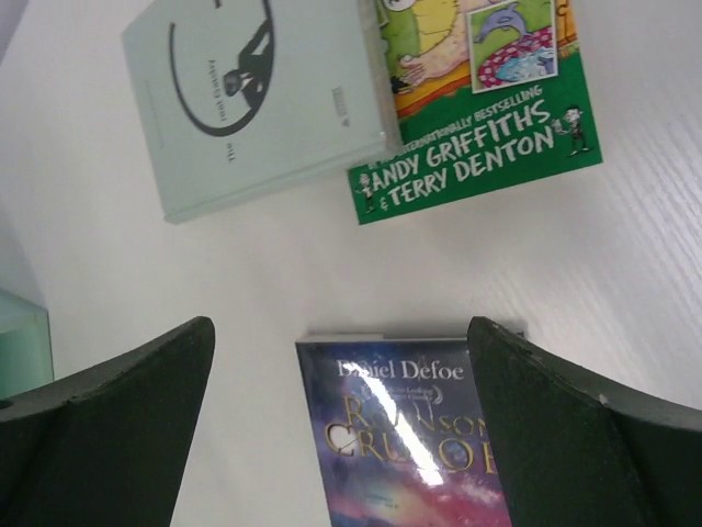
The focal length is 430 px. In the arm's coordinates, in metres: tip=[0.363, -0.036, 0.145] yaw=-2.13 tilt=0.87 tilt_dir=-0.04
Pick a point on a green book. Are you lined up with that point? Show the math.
Green book: at (496, 115)
Going straight down, the gripper lands at: (447, 275)
Gap right in the picture ≈ 0.028 m
Gap up in the picture ≈ 0.085 m
Picture right, in the arm's axes = (cos(yaw), sin(yaw)) = (cos(-2.13), sin(-2.13)) = (-0.531, -0.848)
Picture up, in the arm's axes = (-sin(yaw), cos(yaw)) = (0.848, -0.531)
Move = gap right × picture right + gap up × picture up = 0.028 × (-0.531, -0.848) + 0.085 × (0.848, -0.531) = (0.057, -0.069) m
Goal = tip + move = (0.363, -0.036) + (0.057, -0.069) = (0.420, -0.105) m
Distance to move = √(0.057² + (-0.069)²) = 0.089 m
Lined up (within 0.02 m)? 0.089 ≥ 0.02, so no
